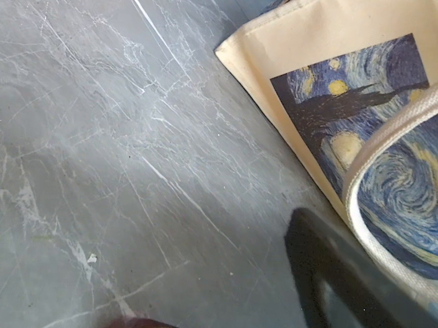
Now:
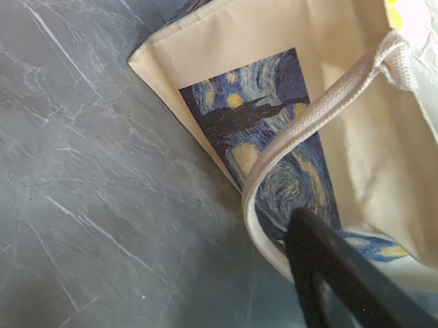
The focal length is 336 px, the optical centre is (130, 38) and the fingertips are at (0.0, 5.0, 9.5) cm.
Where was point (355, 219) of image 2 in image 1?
out of view
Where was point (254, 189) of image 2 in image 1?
[358, 179]
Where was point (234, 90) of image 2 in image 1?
[338, 76]
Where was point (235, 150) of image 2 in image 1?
[335, 139]
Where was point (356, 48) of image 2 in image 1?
out of view
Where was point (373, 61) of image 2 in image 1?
out of view
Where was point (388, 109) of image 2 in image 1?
out of view
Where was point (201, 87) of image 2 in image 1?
[297, 74]
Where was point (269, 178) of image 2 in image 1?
[375, 169]
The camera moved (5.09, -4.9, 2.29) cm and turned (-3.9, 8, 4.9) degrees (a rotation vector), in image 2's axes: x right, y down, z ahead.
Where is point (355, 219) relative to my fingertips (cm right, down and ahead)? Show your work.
In image 1: out of view, so can't triangulate
Depth ~ 22.5 cm
Right of the camera ~ 15.2 cm
Down from the camera ~ 11.4 cm
Offset = (right, down, depth) - fingertips = (15.2, 11.4, 22.5) - (0.0, 5.0, 9.5) = (15.2, 6.4, 13.0) cm
Would the fingertips close on that exact spot? no
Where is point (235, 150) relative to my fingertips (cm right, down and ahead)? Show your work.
In image 1: (335, 139)
Lens distortion: small
Without the rotation = (335, 139) rotated by (3.9, -8, -4.9) degrees = (279, 94)
Shift in y = 94 - 150 = -56 px
Pixels from centre = 94 - 38 = 56 px
Depth = (focal length * move down - pixels from centre * move ahead) / shift = (336 * (-4.9) - 56 * 2.29) / (-56) = (-1646.4 - 128.24) / (-56) = -1774.64 / (-56) = 31.7 cm
Right of the camera ~ 10.0 cm
Down from the camera ~ 9.9 cm
Offset = (right, down, depth) - fingertips = (10.0, 9.9, 31.7) - (0.0, 5.0, 9.5) = (10.0, 4.9, 22.2) cm
Would the fingertips close on that exact spot? no
